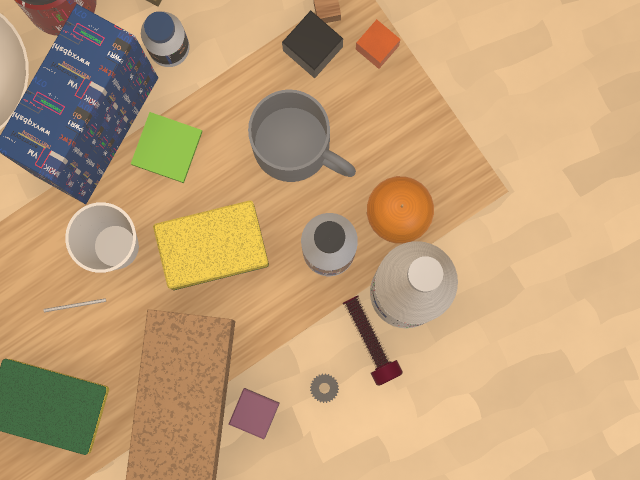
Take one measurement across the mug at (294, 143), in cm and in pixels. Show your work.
Actual size ≈ 9.6 cm
Edge pixels: (269, 94), (311, 175)
Apparent size = √((311 - 269)² + (175 - 94)²) = 91 px
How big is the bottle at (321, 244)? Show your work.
Actual size ≈ 5.5 cm
Edge pixels: (301, 244), (357, 244)
Apparent size = 357 - 301 = 56 px
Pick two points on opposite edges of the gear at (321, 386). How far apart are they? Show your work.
Actual size ≈ 3.0 cm
Edge pixels: (311, 383), (338, 392)
Apparent size = √((338 - 311)² + (392 - 383)²) = 28 px
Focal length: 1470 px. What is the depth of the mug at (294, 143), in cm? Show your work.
Depth = focal length · actual size / apparent size = 1470 · 9.6 / 91 = 155.1 cm
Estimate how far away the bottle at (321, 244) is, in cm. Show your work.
Depth = focal length · actual size / apparent size = 1470 · 5.5 / 56 = 144.4 cm
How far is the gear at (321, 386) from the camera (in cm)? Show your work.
Depth = focal length · actual size / apparent size = 1470 · 3.0 / 28 = 157.5 cm
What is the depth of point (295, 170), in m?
1.473
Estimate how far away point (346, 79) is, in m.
1.570
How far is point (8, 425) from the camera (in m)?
1.513
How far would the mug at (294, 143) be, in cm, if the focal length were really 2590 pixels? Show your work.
Depth = focal length · actual size / apparent size = 2590 · 9.6 / 91 = 273.2 cm
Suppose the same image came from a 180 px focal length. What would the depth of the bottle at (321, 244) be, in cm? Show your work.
Depth = focal length · actual size / apparent size = 180 · 5.5 / 56 = 17.7 cm
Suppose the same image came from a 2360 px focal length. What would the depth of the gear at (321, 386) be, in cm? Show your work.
Depth = focal length · actual size / apparent size = 2360 · 3.0 / 28 = 252.9 cm
